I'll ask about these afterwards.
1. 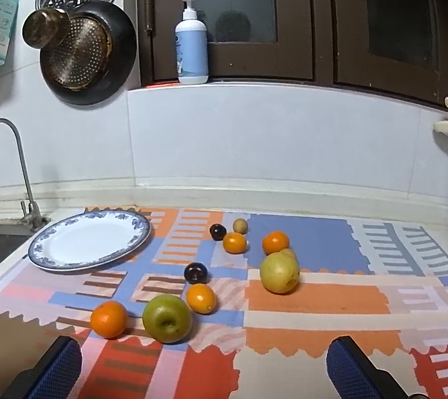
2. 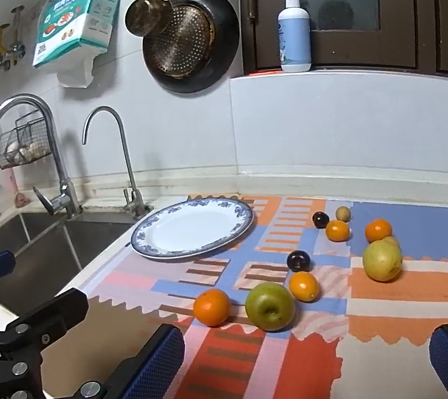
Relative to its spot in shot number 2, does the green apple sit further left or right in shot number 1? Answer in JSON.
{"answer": "left"}

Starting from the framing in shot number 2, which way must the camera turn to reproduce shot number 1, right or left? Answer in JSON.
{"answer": "right"}

